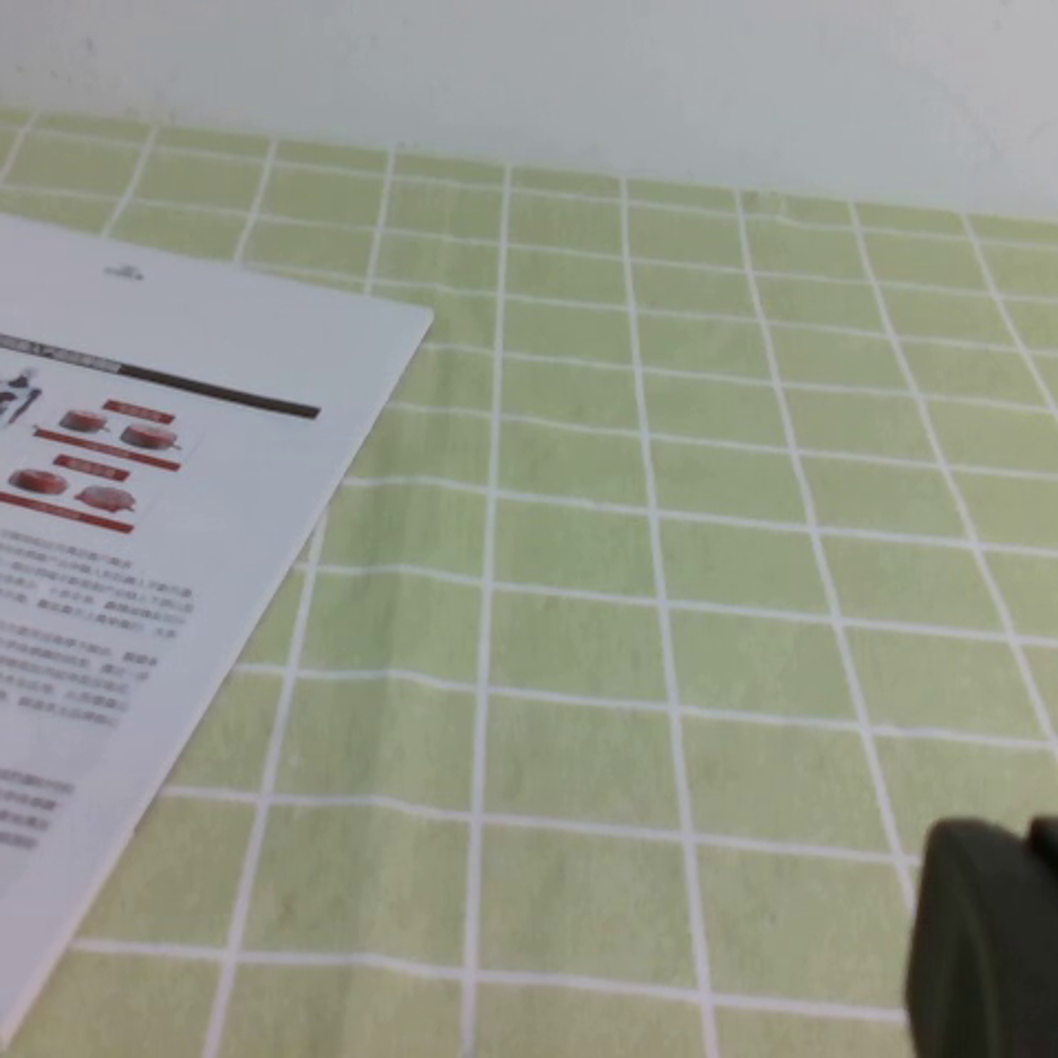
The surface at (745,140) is 2.2 cm above the table.
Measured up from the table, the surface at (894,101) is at 4.5 cm.
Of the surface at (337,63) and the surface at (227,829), the surface at (337,63) is higher.
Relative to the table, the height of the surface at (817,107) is 3.9 cm.
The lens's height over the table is 23.9 cm.
